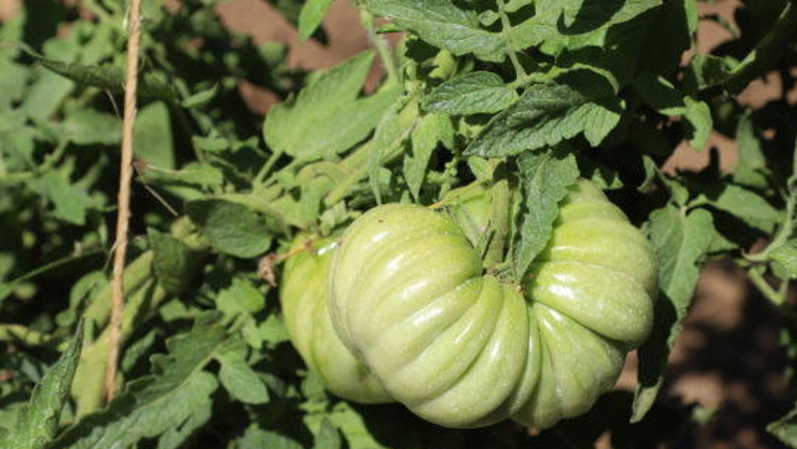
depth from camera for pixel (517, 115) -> 401mm.
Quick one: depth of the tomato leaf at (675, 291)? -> 455mm.
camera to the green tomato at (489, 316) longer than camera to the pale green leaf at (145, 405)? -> No.
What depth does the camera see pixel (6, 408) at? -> 537mm.
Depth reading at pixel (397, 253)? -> 402mm.
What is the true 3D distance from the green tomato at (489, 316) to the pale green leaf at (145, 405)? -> 157mm.
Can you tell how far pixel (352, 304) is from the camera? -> 405mm.
